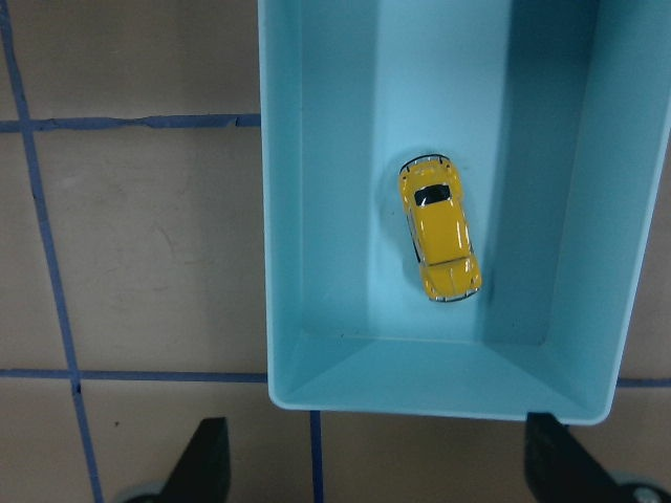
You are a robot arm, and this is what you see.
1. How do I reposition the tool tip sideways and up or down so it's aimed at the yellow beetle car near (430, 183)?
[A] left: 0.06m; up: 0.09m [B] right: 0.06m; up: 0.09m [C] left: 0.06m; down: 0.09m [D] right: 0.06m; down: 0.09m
[B] right: 0.06m; up: 0.09m
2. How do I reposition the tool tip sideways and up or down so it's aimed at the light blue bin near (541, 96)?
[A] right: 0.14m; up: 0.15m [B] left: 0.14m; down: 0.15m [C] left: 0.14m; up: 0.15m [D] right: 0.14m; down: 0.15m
[A] right: 0.14m; up: 0.15m
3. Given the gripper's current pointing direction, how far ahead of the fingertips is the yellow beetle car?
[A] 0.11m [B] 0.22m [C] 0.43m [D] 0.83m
[B] 0.22m
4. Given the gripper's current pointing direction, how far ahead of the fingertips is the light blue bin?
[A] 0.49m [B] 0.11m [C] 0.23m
[C] 0.23m
